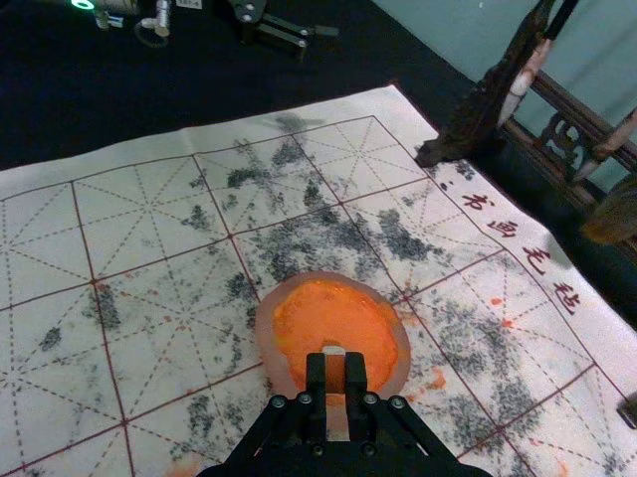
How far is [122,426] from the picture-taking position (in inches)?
8.57

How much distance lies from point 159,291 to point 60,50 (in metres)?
0.34

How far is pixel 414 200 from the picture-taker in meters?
0.35

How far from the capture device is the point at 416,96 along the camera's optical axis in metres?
0.45

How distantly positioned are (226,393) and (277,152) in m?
0.22

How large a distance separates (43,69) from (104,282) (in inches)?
11.07

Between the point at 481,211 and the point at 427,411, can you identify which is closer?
the point at 427,411

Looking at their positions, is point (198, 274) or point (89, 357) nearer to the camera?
point (89, 357)

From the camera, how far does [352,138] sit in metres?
0.39

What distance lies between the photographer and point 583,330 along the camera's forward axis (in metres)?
0.28

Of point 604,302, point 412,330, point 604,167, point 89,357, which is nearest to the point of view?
point 89,357

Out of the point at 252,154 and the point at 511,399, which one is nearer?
the point at 511,399

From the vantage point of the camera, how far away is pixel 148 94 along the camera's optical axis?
39.6 cm

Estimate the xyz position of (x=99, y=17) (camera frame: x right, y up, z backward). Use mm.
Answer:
(-170, 174, -304)

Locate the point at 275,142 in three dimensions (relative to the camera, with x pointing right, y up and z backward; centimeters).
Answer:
(-3.9, 9.2, -37.6)

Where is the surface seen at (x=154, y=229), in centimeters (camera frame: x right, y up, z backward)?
(-12.3, 0.7, -29.8)

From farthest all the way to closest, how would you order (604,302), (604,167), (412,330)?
1. (604,167)
2. (604,302)
3. (412,330)

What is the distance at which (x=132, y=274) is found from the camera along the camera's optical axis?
0.27 meters

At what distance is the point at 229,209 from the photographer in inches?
12.50

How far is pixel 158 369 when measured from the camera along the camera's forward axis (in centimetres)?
23.8

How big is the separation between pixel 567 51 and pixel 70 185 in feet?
1.56

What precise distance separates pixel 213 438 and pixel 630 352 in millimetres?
291

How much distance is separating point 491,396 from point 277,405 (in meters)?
0.18
